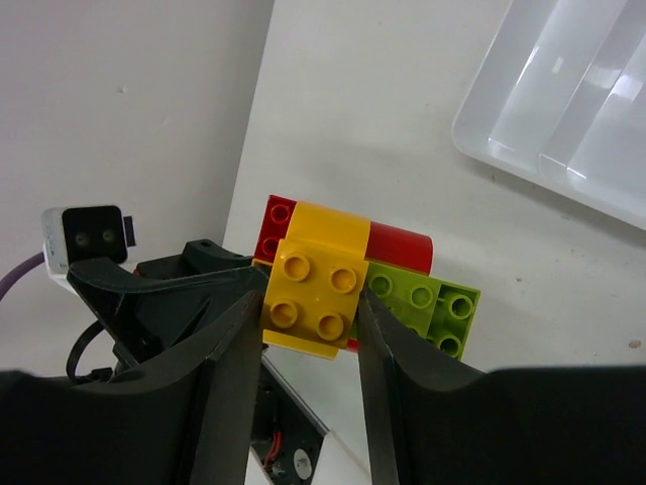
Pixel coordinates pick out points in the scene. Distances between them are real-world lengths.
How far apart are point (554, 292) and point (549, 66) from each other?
145 mm

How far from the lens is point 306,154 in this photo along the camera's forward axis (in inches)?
18.47

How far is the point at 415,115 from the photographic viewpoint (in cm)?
34.2

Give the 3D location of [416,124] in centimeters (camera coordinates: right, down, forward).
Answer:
(7.8, -10.3, 34.1)

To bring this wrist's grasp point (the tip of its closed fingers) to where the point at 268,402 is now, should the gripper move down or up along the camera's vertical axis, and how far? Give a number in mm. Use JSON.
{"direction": "down", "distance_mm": 163}

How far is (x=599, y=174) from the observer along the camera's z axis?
0.743ft

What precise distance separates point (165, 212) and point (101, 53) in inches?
9.41

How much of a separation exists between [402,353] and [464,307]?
85 millimetres

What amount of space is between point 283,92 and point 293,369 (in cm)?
35.0

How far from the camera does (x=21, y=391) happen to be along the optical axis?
1.33 inches

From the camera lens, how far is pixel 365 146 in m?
0.390

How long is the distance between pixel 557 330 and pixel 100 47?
606 mm

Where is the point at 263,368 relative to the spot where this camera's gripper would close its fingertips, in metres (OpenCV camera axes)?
(-0.071, 0.134, 0.349)

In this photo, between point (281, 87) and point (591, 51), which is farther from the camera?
point (281, 87)

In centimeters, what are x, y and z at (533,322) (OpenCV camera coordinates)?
(13.3, 4.9, 25.3)

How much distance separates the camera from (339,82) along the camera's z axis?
42.9 cm

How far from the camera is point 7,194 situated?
514mm

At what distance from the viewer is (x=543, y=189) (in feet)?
0.834

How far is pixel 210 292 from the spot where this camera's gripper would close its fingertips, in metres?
0.064

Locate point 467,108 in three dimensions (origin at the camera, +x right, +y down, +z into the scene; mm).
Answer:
(92, -88, 257)

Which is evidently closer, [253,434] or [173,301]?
[173,301]

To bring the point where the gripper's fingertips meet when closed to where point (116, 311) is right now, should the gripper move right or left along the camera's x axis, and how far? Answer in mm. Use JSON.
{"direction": "left", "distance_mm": 105}

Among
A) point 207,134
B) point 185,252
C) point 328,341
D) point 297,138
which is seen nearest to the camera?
point 328,341

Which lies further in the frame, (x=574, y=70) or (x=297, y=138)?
(x=297, y=138)

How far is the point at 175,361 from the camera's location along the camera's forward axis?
8.2 cm

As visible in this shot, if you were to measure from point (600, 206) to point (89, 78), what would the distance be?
593 mm

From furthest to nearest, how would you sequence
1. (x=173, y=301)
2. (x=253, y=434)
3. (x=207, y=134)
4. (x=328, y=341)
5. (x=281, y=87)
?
1. (x=207, y=134)
2. (x=281, y=87)
3. (x=253, y=434)
4. (x=173, y=301)
5. (x=328, y=341)
